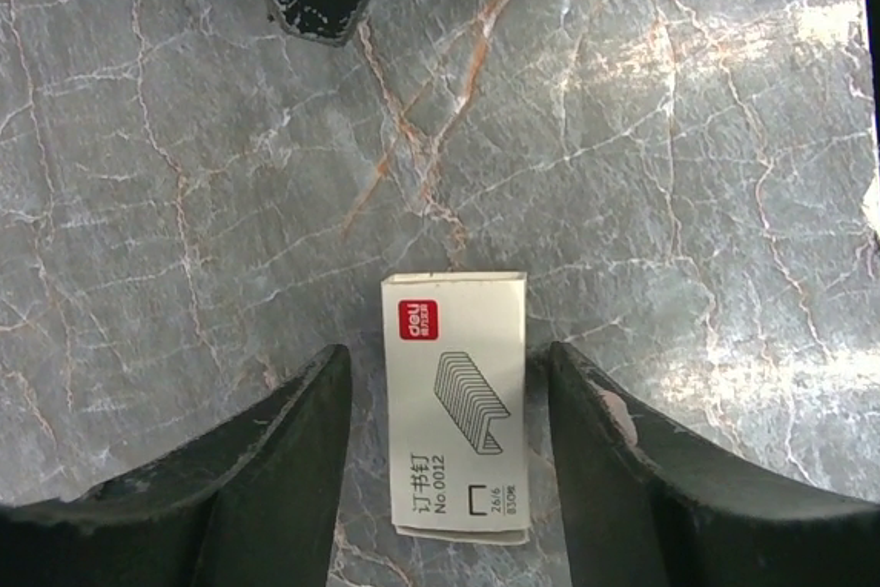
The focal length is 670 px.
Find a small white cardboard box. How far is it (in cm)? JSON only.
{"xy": [458, 414], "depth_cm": 13.9}
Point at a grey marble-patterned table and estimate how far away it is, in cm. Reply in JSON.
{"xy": [102, 135], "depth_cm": 16.1}
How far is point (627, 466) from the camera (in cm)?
8.2
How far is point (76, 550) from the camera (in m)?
0.04
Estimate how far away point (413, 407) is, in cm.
14.0
